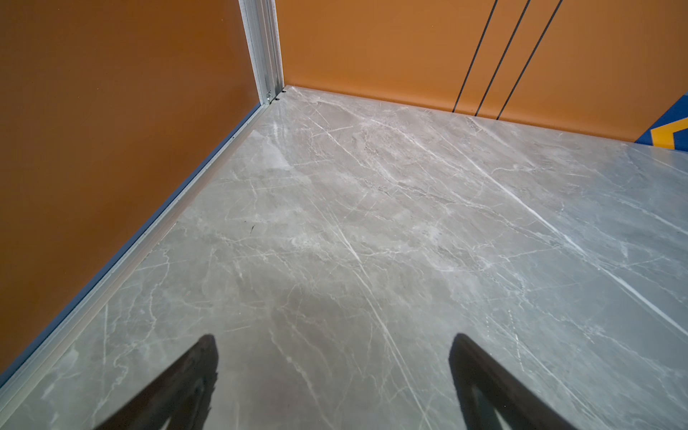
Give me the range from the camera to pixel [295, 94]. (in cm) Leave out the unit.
41.7
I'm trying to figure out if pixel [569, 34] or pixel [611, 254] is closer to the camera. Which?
pixel [611, 254]
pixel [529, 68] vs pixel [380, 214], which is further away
pixel [529, 68]
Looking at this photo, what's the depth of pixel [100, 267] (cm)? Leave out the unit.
23.6
